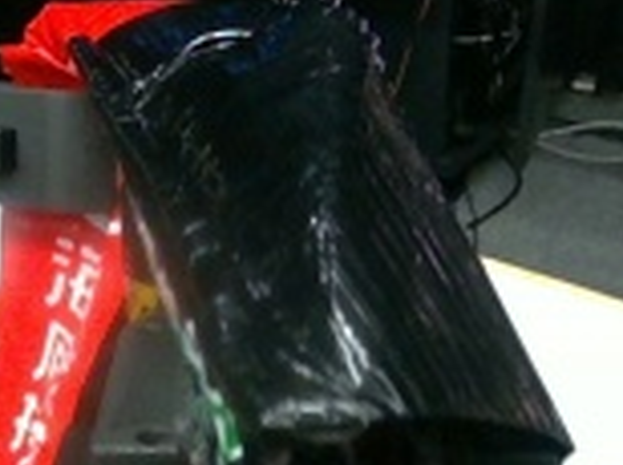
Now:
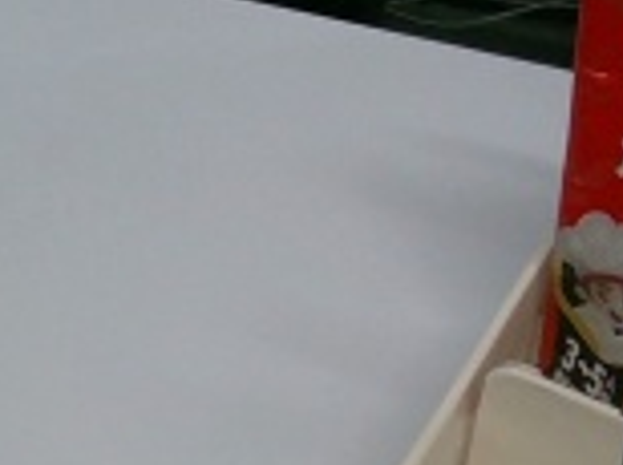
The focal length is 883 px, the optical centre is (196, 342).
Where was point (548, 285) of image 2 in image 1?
out of view
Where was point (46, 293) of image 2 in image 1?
out of view
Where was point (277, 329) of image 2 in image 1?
out of view
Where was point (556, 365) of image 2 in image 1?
out of view
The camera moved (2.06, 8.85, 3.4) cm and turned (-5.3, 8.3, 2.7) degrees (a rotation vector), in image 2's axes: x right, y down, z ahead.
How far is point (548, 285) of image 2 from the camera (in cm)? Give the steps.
Same point in image 1: out of view, so can't triangulate
Estimated depth ≈ 25.6 cm
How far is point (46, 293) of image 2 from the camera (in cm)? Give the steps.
Same point in image 1: out of view, so can't triangulate
Estimated depth ≈ 33.7 cm
